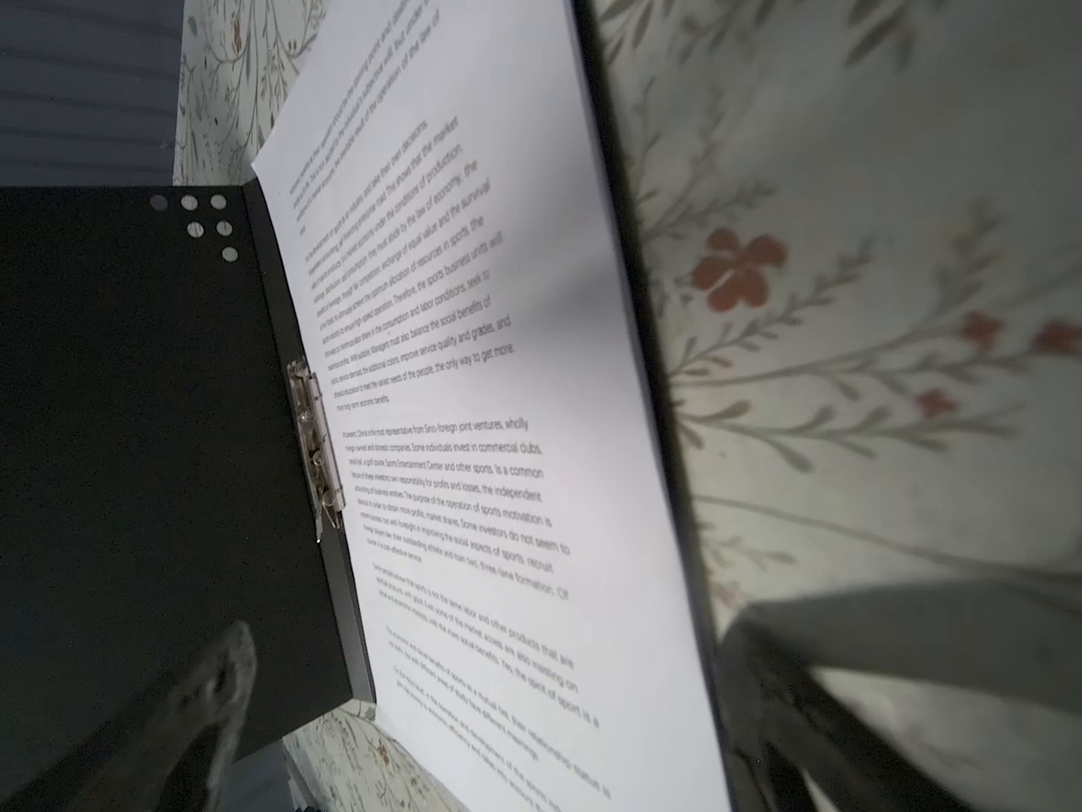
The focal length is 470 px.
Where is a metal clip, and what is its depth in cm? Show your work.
Position in the image: (314, 438)
Endpoints: (300, 359), (331, 523)
Size in the image = √((331 - 300)² + (523 - 359)²) = 167 px
Actual size ≈ 9.0 cm
Depth = focal length × actual size / size in the image = 470 × 9.0 / 167 = 25.3 cm
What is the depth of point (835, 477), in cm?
7.5
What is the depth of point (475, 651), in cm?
17.3
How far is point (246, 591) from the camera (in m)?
0.266
